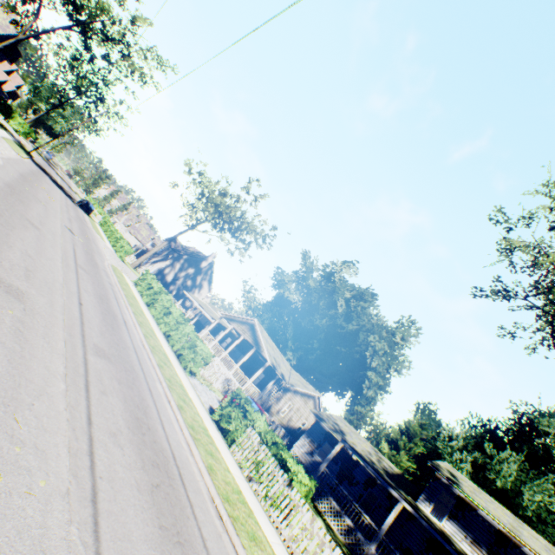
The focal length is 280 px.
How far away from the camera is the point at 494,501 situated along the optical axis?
2252 cm

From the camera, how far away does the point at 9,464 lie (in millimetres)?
3332

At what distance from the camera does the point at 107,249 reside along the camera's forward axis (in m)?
29.3

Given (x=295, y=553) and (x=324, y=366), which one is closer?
(x=295, y=553)

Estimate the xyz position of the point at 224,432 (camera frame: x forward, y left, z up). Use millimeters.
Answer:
(12141, 2333, -6772)

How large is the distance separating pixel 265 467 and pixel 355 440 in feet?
68.3

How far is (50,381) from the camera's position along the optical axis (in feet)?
16.9

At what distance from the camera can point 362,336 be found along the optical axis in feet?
183

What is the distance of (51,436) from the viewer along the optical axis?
13.7ft

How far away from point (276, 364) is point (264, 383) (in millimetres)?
4606

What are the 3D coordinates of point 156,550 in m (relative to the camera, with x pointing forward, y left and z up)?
(4.23, 1.85, -4.16)

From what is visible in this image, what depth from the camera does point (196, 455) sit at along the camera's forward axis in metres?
8.06

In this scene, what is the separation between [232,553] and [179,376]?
8.37 m

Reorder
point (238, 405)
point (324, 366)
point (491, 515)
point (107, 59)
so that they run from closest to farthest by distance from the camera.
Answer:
point (238, 405), point (491, 515), point (107, 59), point (324, 366)

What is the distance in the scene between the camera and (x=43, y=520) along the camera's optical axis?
3.17 metres

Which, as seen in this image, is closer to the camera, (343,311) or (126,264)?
(126,264)

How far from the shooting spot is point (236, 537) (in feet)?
20.8

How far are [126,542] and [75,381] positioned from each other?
10.7 feet

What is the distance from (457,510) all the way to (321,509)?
997cm

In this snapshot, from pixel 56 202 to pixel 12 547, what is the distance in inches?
1141

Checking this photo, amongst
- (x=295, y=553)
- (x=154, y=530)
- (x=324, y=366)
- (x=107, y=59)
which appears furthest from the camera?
(x=324, y=366)

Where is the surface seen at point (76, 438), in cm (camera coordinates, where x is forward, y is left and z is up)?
(460, 333, -267)
